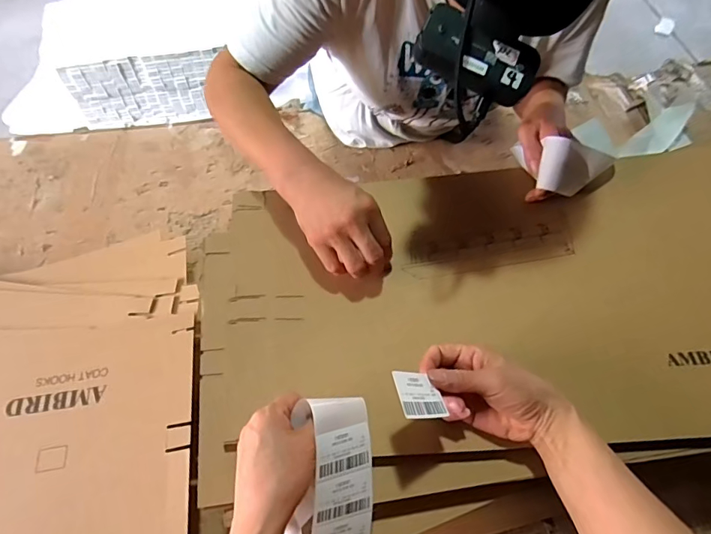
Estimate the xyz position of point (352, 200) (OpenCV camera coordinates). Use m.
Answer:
(-0.003, -0.068, 0.478)

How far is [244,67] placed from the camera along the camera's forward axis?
57.1 centimetres

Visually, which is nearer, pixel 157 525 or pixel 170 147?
pixel 157 525

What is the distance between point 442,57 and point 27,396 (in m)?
0.645

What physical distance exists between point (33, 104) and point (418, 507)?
6.319 ft

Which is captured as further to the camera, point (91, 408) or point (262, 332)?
point (91, 408)

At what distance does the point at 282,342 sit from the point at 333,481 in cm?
14.9

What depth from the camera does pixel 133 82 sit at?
1538 millimetres

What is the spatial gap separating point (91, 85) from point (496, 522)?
66.31 inches

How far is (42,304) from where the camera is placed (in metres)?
0.684

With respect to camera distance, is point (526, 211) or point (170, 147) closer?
point (526, 211)

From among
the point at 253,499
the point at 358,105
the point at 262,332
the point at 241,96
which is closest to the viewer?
the point at 253,499

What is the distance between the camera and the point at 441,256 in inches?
21.63

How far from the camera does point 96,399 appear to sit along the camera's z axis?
0.596 m

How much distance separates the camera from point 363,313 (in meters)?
0.515

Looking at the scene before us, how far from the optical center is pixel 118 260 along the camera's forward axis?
2.325 feet

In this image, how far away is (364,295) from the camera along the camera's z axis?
20.61 inches

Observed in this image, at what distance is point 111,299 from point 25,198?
0.348 meters

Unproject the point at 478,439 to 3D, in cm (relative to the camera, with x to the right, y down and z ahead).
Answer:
(11.9, 16.6, 44.6)

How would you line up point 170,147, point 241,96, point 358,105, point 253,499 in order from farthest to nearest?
point 170,147 → point 358,105 → point 241,96 → point 253,499

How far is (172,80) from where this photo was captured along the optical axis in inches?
60.61

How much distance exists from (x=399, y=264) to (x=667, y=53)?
6.125ft

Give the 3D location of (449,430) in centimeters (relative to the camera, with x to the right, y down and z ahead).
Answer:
(9.1, 15.8, 45.0)
